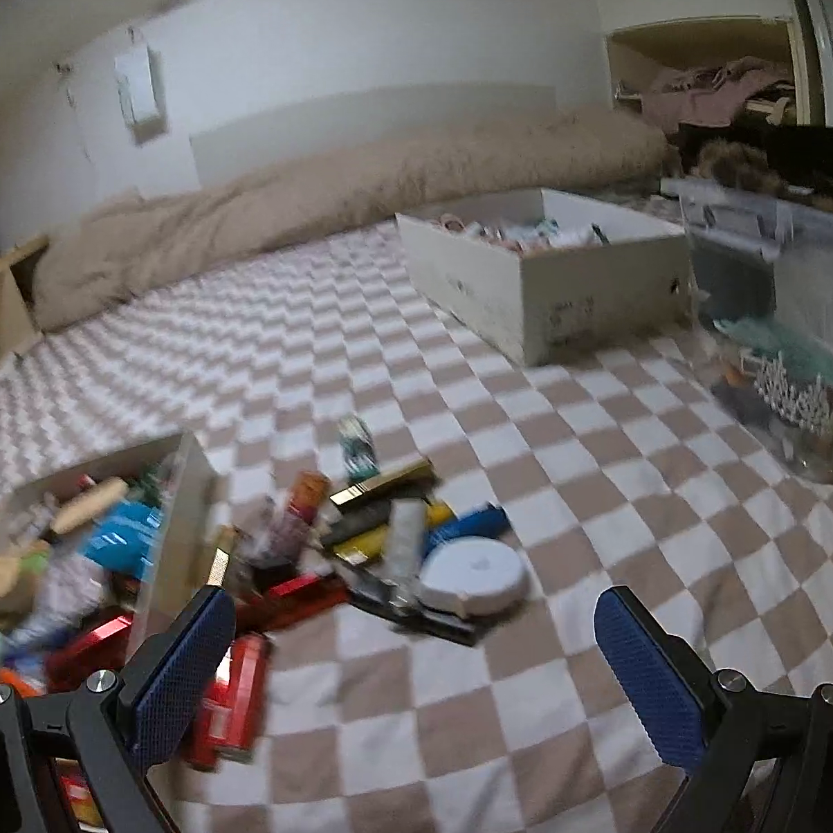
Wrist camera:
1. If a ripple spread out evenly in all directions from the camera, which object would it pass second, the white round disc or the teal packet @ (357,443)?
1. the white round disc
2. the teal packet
2. the teal packet
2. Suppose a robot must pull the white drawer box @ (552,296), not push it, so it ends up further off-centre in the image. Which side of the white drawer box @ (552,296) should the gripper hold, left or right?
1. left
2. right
2. right
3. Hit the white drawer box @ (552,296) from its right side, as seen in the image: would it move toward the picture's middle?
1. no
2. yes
2. yes
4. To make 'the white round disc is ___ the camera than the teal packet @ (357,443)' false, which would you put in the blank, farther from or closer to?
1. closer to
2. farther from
2. farther from
